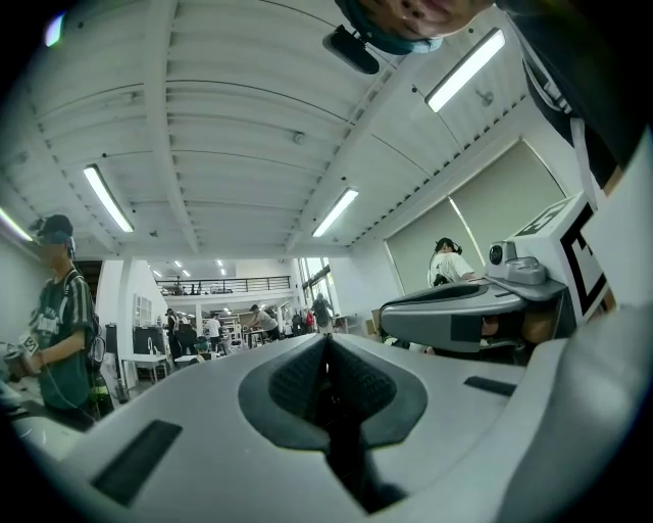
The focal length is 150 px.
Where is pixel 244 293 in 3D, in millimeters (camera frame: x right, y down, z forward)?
(-3479, 1430, 5886)

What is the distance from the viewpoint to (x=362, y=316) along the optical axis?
513.0 cm

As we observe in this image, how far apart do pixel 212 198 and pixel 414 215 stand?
433.6 cm

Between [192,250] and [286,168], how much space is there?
9.816 feet

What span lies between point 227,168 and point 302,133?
113.1 centimetres

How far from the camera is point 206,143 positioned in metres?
1.299

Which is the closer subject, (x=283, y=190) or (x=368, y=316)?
(x=283, y=190)

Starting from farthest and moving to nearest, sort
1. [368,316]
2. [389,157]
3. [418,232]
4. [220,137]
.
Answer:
[368,316] → [418,232] → [389,157] → [220,137]

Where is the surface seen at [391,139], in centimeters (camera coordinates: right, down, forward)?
(94.5, -179.0, 185.3)

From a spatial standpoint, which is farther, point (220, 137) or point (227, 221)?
point (227, 221)

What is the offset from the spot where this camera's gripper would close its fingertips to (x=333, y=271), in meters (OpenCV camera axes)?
(0.215, 0.436, 6.262)

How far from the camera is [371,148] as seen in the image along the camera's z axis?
6.497 feet

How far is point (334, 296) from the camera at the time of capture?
20.540ft

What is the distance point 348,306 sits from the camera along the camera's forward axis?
569.4cm

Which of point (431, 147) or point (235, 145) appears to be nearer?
point (235, 145)

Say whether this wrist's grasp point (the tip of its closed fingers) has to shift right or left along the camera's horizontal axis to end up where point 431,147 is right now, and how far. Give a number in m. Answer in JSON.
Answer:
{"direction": "right", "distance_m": 1.780}

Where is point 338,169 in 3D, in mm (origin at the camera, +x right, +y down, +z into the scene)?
(154, -1339, 2083)

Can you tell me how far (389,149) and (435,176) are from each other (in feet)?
5.326

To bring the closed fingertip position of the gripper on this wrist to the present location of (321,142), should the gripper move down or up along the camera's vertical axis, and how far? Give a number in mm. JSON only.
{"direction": "up", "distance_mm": 1614}

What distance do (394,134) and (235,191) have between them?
2588 mm

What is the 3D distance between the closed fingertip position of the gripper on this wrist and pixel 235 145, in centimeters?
231.3

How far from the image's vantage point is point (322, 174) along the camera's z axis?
7.500 ft

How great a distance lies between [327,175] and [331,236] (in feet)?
7.746

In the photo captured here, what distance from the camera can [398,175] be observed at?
2604mm

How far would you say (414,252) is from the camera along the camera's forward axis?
12.421ft

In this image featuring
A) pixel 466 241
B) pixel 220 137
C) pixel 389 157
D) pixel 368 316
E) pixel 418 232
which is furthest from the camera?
pixel 368 316

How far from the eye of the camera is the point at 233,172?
1.811 m
